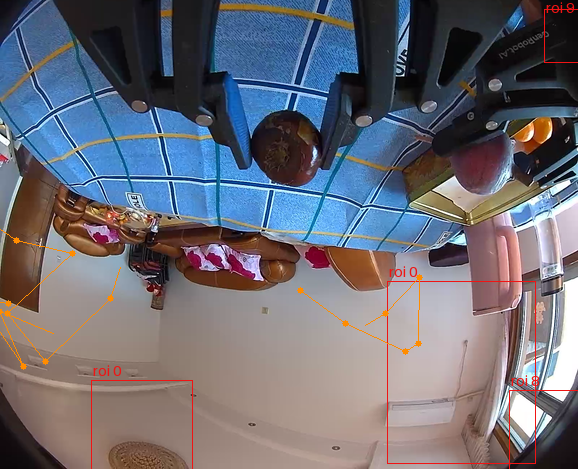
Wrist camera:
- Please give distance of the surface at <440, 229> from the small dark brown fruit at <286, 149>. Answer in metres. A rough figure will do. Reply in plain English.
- 0.4 meters or so.
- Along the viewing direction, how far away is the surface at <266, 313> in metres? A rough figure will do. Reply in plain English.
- It's about 2.8 meters away.
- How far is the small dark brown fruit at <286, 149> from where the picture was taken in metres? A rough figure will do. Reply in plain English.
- Looks like 0.1 meters.
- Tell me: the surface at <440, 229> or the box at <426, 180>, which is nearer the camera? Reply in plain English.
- The box at <426, 180> is closest.
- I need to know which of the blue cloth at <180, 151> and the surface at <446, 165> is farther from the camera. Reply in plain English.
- The farther one is the blue cloth at <180, 151>.
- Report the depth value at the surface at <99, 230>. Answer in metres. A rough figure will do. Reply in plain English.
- I'd say 2.2 meters.
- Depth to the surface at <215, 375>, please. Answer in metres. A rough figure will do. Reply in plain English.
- The depth is 2.7 meters.
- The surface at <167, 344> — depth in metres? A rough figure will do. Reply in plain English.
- The surface at <167, 344> sits about 3.4 meters away.
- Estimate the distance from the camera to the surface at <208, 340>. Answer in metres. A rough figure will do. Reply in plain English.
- About 3.0 meters.
